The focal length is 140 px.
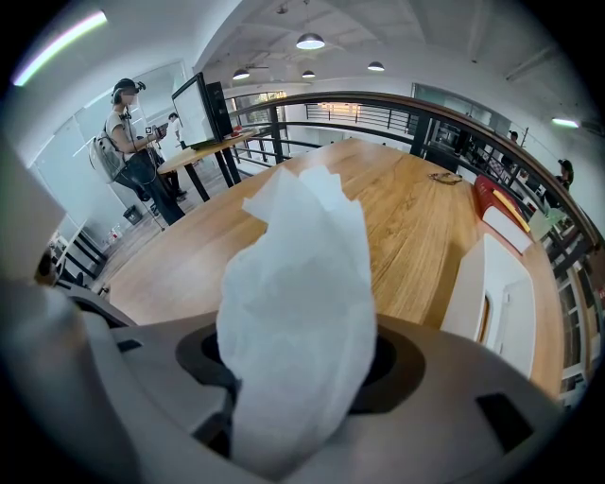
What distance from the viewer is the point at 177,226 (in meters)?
0.25

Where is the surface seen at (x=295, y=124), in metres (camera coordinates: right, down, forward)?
(-0.057, -1.043, 1.080)

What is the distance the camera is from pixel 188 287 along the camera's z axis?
166 mm

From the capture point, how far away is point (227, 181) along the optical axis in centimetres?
159.1

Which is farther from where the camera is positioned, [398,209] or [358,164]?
[358,164]

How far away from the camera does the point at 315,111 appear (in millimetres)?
4862

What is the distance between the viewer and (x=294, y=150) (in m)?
3.31

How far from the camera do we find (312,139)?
419.4 centimetres

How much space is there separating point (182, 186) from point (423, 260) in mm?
3777

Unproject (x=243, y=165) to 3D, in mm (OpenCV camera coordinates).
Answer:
(-1042, -1328, 2286)

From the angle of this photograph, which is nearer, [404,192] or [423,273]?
[423,273]

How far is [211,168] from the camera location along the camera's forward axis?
9.004 feet

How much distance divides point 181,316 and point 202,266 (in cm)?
7.7

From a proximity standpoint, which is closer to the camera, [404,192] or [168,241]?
[168,241]

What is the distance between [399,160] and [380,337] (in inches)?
21.37

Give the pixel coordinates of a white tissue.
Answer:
(298, 322)

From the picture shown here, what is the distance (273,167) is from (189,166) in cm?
127.3

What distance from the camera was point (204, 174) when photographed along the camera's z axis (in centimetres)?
260.4
